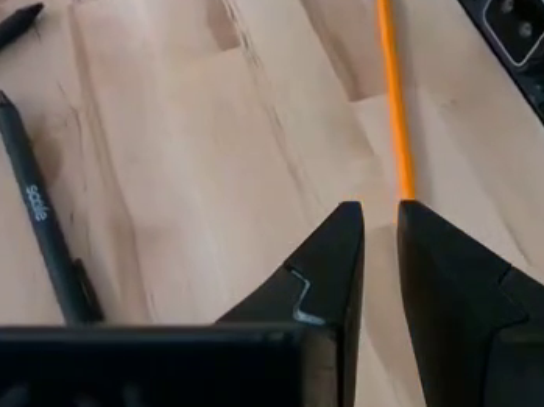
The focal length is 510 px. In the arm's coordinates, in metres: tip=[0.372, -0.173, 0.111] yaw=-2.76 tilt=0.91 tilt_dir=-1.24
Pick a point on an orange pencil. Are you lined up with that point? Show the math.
Orange pencil: at (387, 25)
Going straight down, the gripper lands at: (351, 340)
Gap right in the picture ~ 0.022 m
Gap up in the picture ~ 0.173 m
Picture right, in the arm's axes = (cos(yaw), sin(yaw)) = (cos(-2.76), sin(-2.76)) = (-0.928, -0.372)
Picture up, in the arm's axes = (-sin(yaw), cos(yaw)) = (0.372, -0.928)
Move = gap right * picture right + gap up * picture up = 0.022 * (-0.928, -0.372) + 0.173 * (0.372, -0.928) = (0.044, -0.169) m
Target = tip + move = (0.372, -0.173) + (0.044, -0.169) = (0.416, -0.342) m
Length of the move = sqrt(0.044**2 + (-0.169)**2) = 0.175 m
Lined up (within 0.02 m)? 0.175 >= 0.02, so no
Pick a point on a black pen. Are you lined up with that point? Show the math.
Black pen: at (67, 275)
Going straight down, the gripper lands at: (351, 340)
Gap right in the picture ~ -0.120 m
Gap up in the picture ~ 0.022 m
Picture right, in the arm's axes = (cos(yaw), sin(yaw)) = (cos(-2.76), sin(-2.76)) = (-0.928, -0.372)
Picture up, in the arm's axes = (-sin(yaw), cos(yaw)) = (0.372, -0.928)
Move = gap right * picture right + gap up * picture up = -0.120 * (-0.928, -0.372) + 0.022 * (0.372, -0.928) = (0.120, 0.024) m
Target = tip + move = (0.372, -0.173) + (0.120, 0.024) = (0.492, -0.149) m
Length of the move = sqrt(0.120**2 + 0.024**2) = 0.122 m
Lined up (within 0.02 m)? 0.122 >= 0.02, so no
